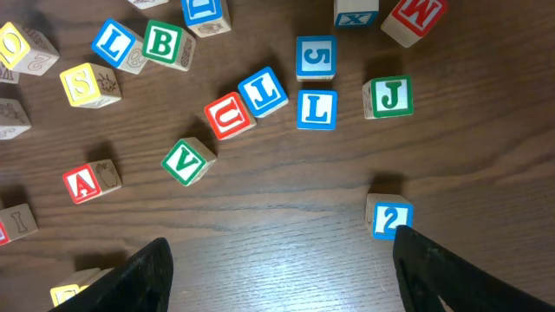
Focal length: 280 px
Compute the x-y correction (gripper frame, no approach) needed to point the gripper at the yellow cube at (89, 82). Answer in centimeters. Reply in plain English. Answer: Move the gripper 15.7 centimeters left and 2.9 centimeters up.
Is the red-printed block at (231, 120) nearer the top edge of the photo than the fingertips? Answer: Yes.
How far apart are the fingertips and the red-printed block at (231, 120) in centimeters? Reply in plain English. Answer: 14.8 centimeters.
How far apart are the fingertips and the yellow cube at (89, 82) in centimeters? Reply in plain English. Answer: 22.9 centimeters.
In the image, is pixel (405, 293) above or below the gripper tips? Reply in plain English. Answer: In the image, pixel (405, 293) is below the gripper tips.
